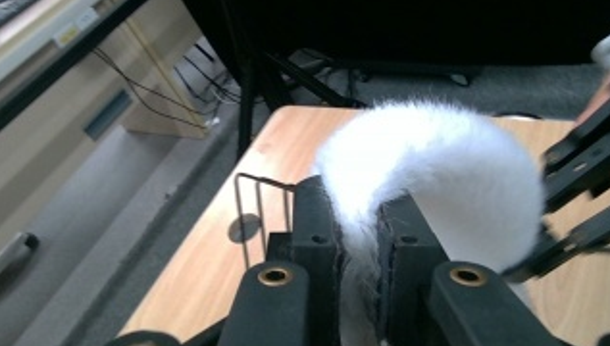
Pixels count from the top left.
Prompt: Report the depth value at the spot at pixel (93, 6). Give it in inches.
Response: 53.2in.

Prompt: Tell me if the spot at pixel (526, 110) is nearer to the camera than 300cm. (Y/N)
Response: Y.

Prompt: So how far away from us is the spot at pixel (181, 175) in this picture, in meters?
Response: 1.694m.

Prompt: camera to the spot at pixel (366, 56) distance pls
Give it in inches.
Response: 63.3in.

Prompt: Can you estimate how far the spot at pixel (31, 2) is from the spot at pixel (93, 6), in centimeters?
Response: 20.3cm.

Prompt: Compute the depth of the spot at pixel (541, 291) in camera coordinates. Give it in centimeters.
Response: 39.1cm.

